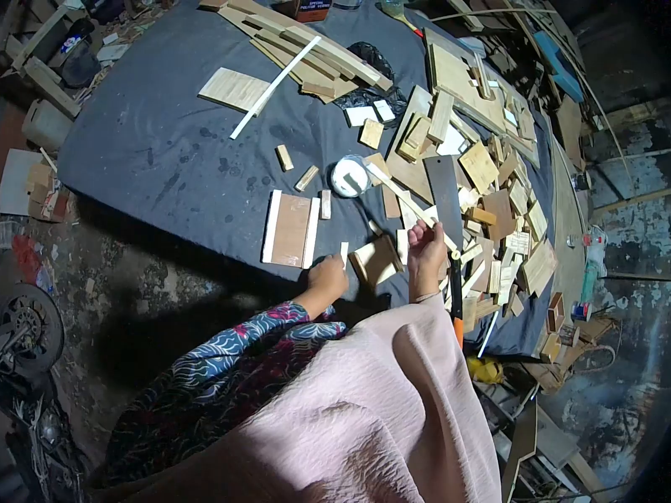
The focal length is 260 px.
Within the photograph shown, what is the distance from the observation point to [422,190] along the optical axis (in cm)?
63.7

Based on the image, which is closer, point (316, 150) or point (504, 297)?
point (316, 150)

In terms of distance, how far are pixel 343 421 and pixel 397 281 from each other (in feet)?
1.539

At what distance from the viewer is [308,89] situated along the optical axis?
55.2 centimetres

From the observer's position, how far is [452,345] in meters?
0.388

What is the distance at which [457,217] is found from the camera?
626 millimetres

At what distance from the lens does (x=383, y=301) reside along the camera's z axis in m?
0.603

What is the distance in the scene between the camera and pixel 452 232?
0.632 metres

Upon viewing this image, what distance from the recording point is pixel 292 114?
21.97 inches

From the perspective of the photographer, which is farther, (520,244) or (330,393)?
(520,244)

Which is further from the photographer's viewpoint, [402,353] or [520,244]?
[520,244]

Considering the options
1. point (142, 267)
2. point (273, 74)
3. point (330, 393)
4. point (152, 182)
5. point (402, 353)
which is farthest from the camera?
point (142, 267)

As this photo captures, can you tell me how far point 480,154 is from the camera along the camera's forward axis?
640 millimetres

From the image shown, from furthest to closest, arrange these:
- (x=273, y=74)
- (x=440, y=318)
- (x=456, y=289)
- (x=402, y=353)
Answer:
1. (x=456, y=289)
2. (x=273, y=74)
3. (x=440, y=318)
4. (x=402, y=353)

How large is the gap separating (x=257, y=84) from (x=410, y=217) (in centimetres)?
50.3

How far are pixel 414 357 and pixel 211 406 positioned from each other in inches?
9.92

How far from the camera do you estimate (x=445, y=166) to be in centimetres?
62.0

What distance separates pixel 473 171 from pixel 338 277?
0.504 metres

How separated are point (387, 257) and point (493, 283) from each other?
0.389m

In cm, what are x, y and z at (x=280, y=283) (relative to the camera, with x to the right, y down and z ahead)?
(-27.3, 15.9, 125.4)

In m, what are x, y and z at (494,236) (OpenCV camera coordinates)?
(0.501, -0.049, 0.695)

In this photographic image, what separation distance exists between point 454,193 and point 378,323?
43.1cm

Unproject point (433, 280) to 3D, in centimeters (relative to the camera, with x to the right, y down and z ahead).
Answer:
(17.4, 5.1, 43.0)
